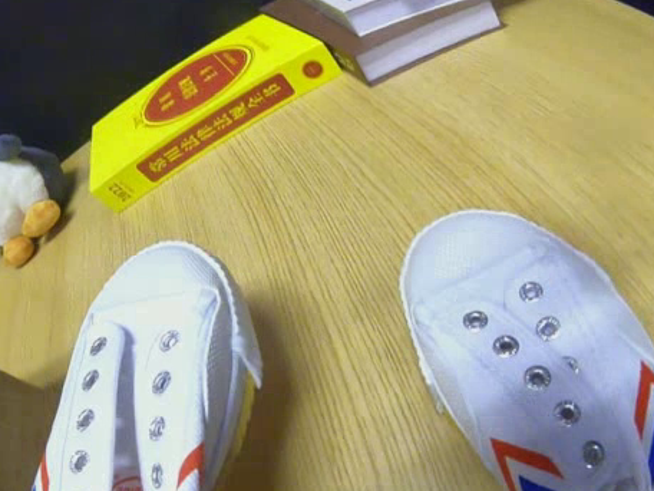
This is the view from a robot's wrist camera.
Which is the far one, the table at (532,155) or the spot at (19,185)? spot at (19,185)
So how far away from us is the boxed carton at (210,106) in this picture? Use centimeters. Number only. 39.5
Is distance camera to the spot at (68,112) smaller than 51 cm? no
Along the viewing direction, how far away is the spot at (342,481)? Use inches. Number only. 7.6
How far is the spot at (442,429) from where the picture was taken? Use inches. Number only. 7.6
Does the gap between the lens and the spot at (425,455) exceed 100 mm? yes
